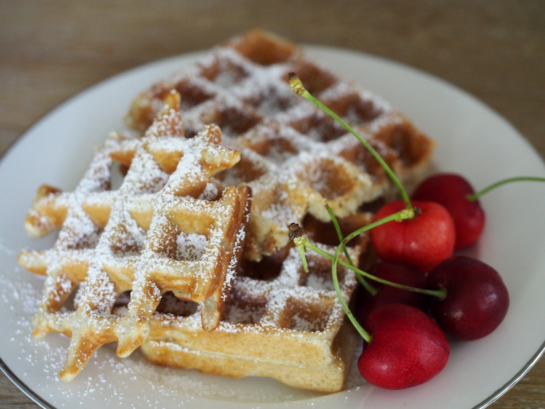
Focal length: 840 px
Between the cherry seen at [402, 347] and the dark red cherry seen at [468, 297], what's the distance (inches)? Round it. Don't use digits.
One inch.
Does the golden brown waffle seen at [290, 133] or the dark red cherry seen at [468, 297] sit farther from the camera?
The golden brown waffle.
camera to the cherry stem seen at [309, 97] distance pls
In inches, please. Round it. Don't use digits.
Nine inches.
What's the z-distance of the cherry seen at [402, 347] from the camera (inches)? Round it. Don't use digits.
Nine inches.
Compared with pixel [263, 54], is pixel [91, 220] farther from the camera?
No.
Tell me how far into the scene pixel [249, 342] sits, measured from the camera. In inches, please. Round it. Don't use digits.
Nine inches.
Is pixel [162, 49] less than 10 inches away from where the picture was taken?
No.
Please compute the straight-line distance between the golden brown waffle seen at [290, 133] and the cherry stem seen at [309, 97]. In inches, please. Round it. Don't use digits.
Two inches.
